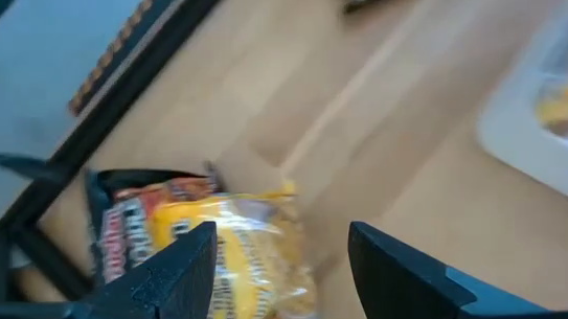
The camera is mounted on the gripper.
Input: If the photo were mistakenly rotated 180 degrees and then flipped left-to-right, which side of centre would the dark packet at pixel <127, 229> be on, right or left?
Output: Left
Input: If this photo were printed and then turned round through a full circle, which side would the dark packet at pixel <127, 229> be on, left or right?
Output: Left
